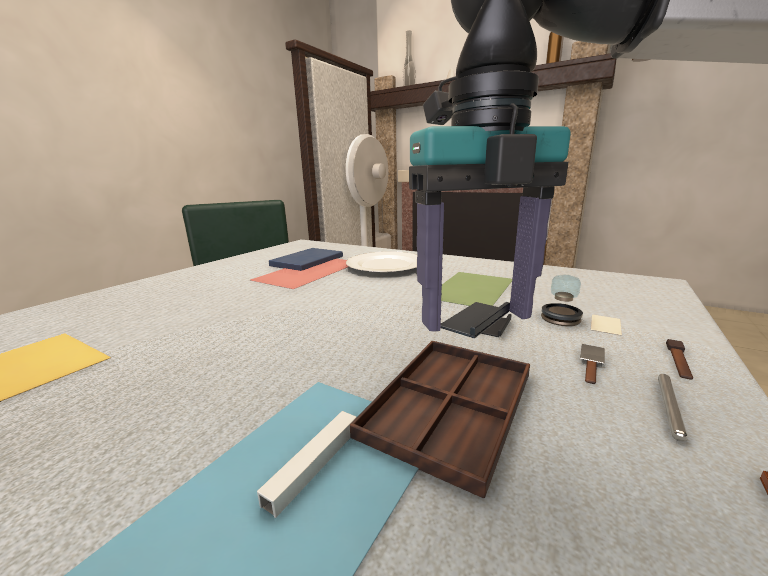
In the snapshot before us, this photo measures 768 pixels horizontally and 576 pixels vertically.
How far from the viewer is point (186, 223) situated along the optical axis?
1.72 metres

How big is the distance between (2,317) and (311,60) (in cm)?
179.9

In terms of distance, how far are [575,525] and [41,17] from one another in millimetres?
2973

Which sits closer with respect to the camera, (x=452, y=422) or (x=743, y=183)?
(x=452, y=422)

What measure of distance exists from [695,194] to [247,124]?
11.580ft

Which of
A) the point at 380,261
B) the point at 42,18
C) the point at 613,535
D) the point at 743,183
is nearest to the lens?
the point at 613,535

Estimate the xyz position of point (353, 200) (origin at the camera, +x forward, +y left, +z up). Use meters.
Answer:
(2.427, 0.214, 0.613)

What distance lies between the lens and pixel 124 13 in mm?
2118

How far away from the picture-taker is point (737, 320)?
2426 mm

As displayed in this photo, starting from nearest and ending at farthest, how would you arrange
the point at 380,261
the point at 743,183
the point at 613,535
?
the point at 613,535
the point at 380,261
the point at 743,183

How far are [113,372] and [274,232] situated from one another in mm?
1418

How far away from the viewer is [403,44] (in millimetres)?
2798

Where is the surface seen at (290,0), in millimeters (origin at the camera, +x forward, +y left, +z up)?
(3131, 845, 2598)

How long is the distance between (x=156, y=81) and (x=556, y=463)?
9.932ft

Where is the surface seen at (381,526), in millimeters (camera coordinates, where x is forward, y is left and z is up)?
(307, 2, -211)

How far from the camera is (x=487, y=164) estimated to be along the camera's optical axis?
274mm

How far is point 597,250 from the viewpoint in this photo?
295.1cm

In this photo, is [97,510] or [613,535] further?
[97,510]

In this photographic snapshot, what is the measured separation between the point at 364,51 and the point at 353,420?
4.00 m

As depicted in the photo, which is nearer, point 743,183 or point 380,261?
point 380,261

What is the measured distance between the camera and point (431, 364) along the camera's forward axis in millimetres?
555

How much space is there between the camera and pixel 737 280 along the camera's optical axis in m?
2.55

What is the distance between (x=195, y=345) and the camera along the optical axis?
25.47 inches
